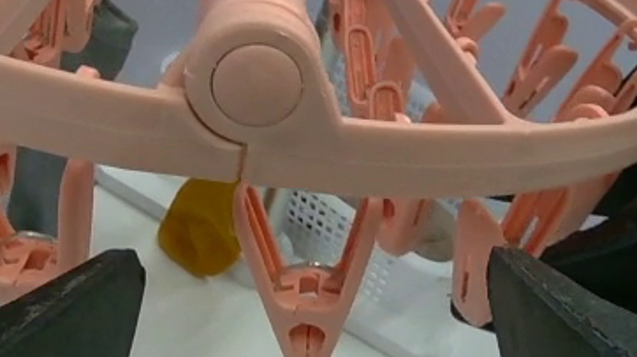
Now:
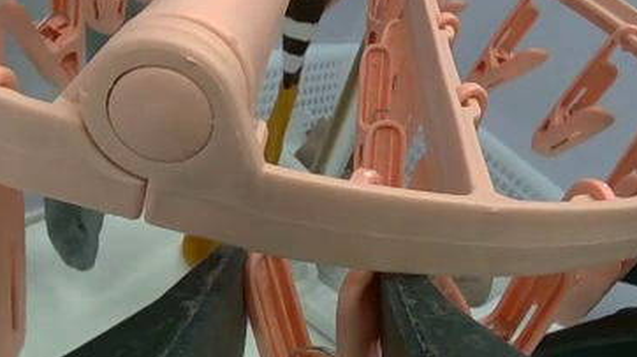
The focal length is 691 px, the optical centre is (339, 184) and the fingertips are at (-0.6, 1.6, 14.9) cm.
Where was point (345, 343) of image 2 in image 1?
[358, 258]
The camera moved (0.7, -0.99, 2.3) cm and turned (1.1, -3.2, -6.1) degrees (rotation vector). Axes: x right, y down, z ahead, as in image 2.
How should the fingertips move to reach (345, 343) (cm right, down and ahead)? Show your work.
Match in image 1: (358, 258)
Lens distortion: small
Corrected for the turn = (358, 258) rotated by (-1.1, 3.2, 6.1) degrees = (388, 275)
Shift in y = 275 - 343 = -68 px
Pixels from centre = 275 - 184 = 91 px
Depth = (focal length * move down - pixels from centre * move ahead) / shift = (691 * (-0.99) - 91 * 2.3) / (-68) = (-684.09 - 209.3) / (-68) = -893.39 / (-68) = 13.1 cm
Right of the camera = (x - centre x) * depth / focal length = (345 - 339) * 13.1 / 691 = 0.1 cm
Down from the camera = (y - centre y) * depth / focal length = (343 - 184) * 13.1 / 691 = 3.0 cm
From the fingertips = (right, down, depth) - fingertips = (0.1, 3.0, 13.1) - (-0.6, 1.6, 14.9) = (0.7, 1.4, -1.8) cm
Between the fingers? yes
